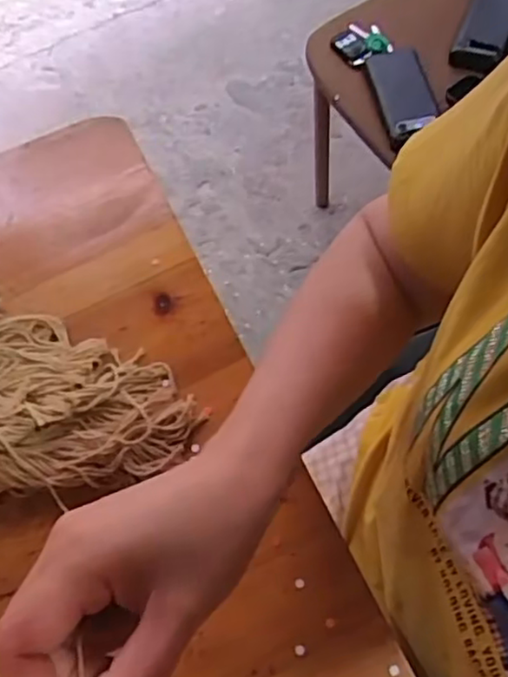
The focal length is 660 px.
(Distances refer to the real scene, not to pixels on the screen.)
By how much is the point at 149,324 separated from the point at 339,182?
0.984m

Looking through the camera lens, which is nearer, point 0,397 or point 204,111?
point 0,397

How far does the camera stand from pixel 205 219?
4.354 feet

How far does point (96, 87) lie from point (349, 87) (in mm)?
755

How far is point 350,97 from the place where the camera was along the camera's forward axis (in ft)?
3.004

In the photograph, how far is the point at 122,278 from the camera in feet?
1.564

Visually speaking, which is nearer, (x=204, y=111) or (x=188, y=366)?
(x=188, y=366)

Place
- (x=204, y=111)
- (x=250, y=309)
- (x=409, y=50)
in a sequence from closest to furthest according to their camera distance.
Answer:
(x=409, y=50)
(x=250, y=309)
(x=204, y=111)

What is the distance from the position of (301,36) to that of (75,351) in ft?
4.357

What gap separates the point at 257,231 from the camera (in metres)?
1.300

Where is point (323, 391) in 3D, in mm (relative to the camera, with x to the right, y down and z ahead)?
(35, 27, 338)

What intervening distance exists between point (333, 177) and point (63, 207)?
94.1 cm

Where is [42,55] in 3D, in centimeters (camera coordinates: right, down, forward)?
(-47.9, -64.0, 150.9)

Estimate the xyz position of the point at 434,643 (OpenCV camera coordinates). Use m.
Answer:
(0.103, 0.174, 0.374)

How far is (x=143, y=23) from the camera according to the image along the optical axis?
61.66 inches

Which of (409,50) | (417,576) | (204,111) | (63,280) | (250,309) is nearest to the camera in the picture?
(417,576)

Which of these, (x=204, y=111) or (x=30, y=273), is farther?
(x=204, y=111)

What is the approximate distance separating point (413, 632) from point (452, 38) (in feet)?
2.769

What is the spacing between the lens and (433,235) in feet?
1.136

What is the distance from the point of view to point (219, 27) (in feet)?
5.140

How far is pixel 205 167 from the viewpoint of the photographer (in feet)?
4.514

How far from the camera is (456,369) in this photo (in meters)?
0.307

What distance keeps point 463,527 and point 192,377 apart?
201 millimetres
